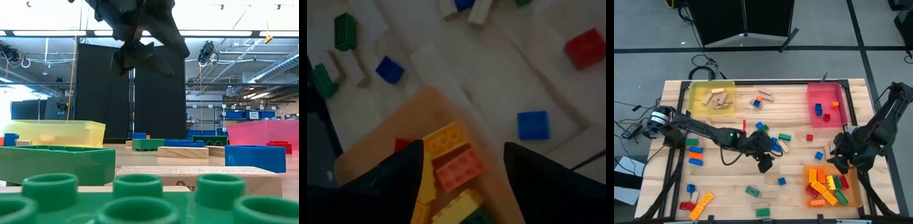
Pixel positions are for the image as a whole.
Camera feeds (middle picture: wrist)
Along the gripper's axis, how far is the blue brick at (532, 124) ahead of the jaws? 11.4 cm
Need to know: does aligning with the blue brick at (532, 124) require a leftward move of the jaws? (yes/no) No
